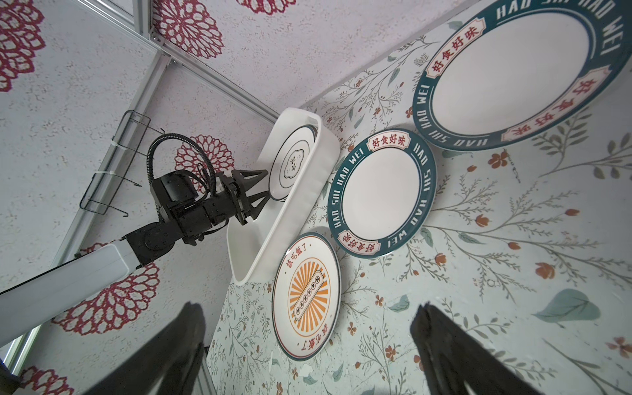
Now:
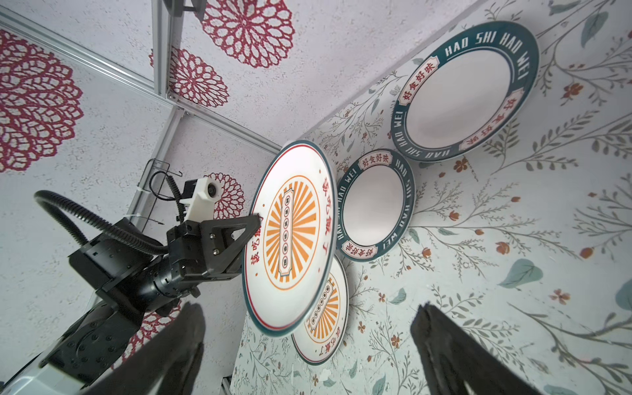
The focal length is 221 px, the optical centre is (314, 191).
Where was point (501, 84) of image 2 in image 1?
[573, 59]
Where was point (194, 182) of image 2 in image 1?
moved
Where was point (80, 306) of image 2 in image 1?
[45, 266]
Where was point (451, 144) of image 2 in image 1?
[490, 133]
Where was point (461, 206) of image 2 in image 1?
[493, 210]
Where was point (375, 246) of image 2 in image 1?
[378, 242]
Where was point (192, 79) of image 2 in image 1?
[181, 19]
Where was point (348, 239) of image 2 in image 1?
[346, 229]
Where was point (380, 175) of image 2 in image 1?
[391, 159]
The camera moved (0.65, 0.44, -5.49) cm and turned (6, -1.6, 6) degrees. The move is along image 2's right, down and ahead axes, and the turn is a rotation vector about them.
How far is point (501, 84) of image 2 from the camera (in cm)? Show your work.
In image 1: (573, 59)
Lens distortion: small, but non-square pixels can throw off triangulation
Depth ≈ 25.7 cm
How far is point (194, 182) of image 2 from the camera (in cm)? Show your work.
In image 1: it moved, so can't triangulate
Depth ≈ 33.0 cm
